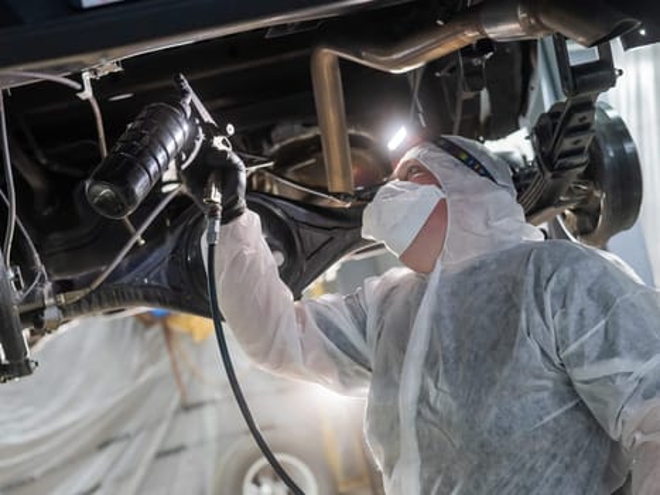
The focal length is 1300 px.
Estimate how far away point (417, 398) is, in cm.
189.4
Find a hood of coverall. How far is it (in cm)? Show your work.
Position in the image: (475, 202)
Endpoints: (445, 136), (501, 249)
Size in the image = √((501 - 445)² + (249 - 136)²) = 126 px
Real size ≈ 18.9 cm
Depth = focal length · real size / size in the image = 1300 · 18.9 / 126 = 195.0 cm
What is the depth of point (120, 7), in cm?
151.0
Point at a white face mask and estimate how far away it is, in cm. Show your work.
Position in the image: (399, 212)
Endpoints: (365, 238), (435, 185)
Size in the image = √((435 - 365)² + (238 - 185)²) = 88 px
Real size ≈ 13.1 cm
Depth = focal length · real size / size in the image = 1300 · 13.1 / 88 = 193.5 cm
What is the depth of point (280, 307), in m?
2.008
